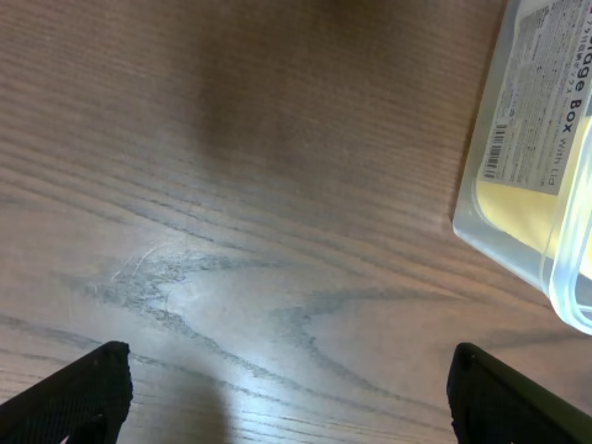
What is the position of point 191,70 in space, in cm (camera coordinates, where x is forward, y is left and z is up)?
(20.1, 5.2, 7.5)

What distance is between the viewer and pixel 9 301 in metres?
0.213

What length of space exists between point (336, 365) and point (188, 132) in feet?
0.526

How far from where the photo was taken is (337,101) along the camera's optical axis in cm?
21.3

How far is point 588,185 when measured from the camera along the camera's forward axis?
132 millimetres

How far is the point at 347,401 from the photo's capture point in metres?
0.252

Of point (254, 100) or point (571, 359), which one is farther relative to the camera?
point (571, 359)

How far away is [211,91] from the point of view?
20.4 cm

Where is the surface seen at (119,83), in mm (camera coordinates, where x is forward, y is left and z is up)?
(198, 87, 68)

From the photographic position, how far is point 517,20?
19.6 cm

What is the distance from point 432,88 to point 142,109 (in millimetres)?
152

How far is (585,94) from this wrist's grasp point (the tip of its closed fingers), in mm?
133

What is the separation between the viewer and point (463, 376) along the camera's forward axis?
88 millimetres

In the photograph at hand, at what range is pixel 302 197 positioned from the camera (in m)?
0.221

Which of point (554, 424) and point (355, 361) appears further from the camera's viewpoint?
point (355, 361)

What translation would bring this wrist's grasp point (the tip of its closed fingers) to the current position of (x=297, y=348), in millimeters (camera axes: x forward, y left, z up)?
(145, -3, -41)

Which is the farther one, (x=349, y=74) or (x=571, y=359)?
(x=571, y=359)

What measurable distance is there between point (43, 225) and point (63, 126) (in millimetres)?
52

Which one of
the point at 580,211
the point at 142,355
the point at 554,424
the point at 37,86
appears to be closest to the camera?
the point at 554,424

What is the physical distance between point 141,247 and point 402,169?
5.87 inches

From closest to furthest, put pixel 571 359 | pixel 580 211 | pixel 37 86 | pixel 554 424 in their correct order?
pixel 554 424
pixel 580 211
pixel 37 86
pixel 571 359

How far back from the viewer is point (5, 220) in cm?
20.4

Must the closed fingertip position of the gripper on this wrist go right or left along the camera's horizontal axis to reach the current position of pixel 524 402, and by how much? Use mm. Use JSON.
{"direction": "right", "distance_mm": 40}

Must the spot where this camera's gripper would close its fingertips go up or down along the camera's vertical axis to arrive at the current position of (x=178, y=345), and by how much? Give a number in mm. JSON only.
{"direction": "down", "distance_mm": 37}

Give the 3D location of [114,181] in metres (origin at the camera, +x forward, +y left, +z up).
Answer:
(0.207, 0.094, 0.021)

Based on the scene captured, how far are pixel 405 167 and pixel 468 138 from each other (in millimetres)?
39

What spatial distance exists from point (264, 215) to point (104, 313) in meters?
0.105
